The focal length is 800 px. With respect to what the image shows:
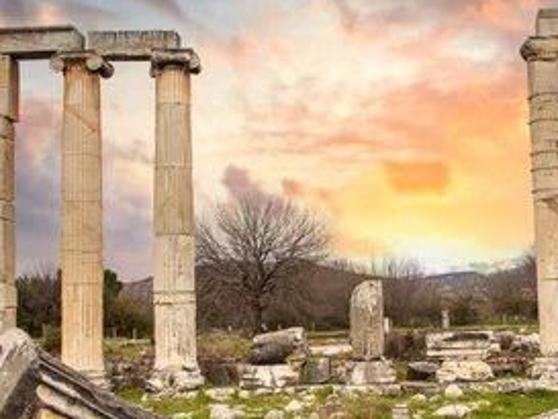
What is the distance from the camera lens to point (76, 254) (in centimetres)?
1688

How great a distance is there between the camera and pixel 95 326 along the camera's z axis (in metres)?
16.8

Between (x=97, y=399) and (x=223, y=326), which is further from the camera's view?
(x=223, y=326)

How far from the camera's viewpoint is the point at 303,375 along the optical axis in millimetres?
17764

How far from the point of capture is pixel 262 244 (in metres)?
37.6

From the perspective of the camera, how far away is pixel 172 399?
15.5 meters

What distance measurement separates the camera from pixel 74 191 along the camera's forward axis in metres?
17.1

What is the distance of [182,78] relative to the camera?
1749 centimetres

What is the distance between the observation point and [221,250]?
38.1 m

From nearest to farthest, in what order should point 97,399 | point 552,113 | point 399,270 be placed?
point 97,399 → point 552,113 → point 399,270

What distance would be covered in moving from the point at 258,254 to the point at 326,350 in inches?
553

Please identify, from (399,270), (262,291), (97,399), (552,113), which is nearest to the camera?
(97,399)

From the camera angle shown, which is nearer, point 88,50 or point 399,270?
point 88,50

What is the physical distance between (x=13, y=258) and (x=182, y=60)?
5523mm

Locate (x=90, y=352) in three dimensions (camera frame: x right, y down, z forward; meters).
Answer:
(-3.74, 2.90, 16.64)

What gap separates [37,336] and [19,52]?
51.2 feet

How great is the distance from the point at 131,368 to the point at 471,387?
8292 mm

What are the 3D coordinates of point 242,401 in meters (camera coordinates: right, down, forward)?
(-0.63, 3.45, 14.40)

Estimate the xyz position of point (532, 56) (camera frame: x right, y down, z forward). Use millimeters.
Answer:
(5091, -3089, 15540)

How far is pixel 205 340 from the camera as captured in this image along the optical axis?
3162 cm

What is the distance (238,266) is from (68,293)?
70.2 ft

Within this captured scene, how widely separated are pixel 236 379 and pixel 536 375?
6701mm

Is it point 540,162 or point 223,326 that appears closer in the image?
point 540,162
